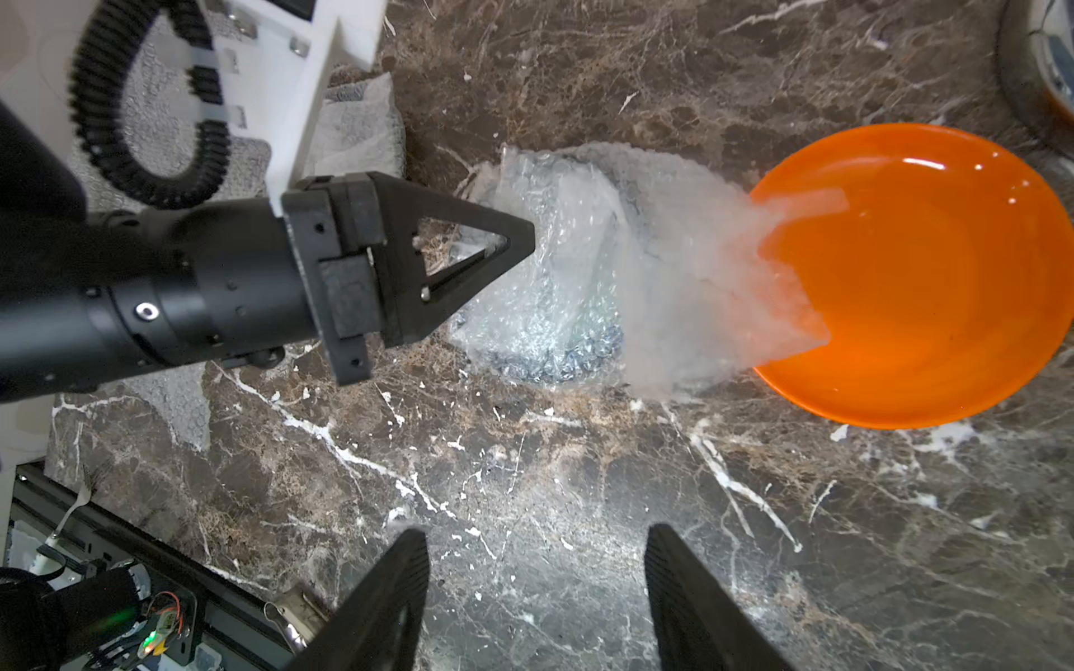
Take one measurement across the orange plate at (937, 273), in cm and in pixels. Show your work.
Actual size: about 14.9 cm
Edges: (910, 124), (917, 427)
Size in pixels = sqrt((917 - 910)^2 + (427 - 124)^2) = 303 px
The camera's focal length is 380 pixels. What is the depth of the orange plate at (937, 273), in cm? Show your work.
Depth = focal length * actual size / size in pixels = 380 * 14.9 / 303 = 18.7 cm
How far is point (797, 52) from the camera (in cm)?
23.3
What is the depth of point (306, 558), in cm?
34.2
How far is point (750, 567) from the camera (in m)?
0.227
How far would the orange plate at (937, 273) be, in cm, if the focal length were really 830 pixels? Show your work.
Depth = focal length * actual size / size in pixels = 830 * 14.9 / 303 = 40.8 cm
